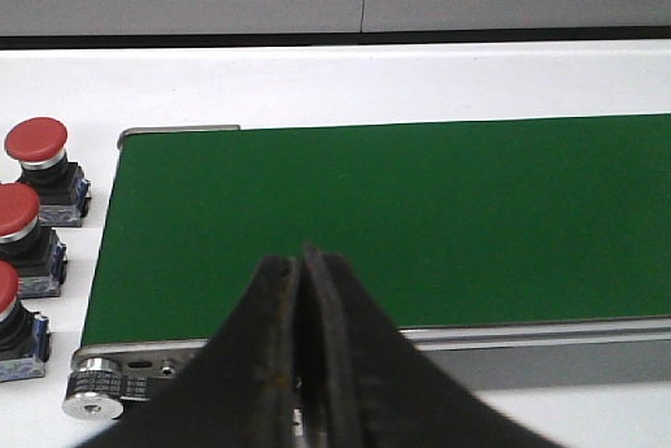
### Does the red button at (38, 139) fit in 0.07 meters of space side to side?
yes

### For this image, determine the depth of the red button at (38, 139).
40.5 centimeters

